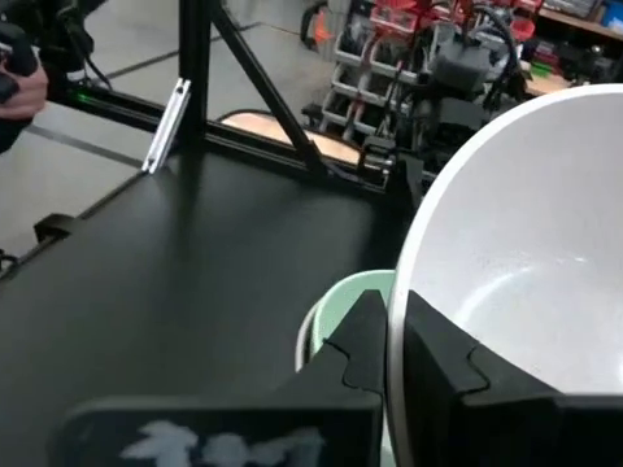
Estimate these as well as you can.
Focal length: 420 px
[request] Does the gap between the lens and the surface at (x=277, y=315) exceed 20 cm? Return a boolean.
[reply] true
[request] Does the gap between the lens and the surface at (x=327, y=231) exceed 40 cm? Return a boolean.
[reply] true
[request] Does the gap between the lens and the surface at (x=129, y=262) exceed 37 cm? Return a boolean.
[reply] true
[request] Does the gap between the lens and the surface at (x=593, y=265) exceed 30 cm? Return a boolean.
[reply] false
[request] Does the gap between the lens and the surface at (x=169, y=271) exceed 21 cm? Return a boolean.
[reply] true
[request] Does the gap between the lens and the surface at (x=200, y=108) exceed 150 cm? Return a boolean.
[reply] false
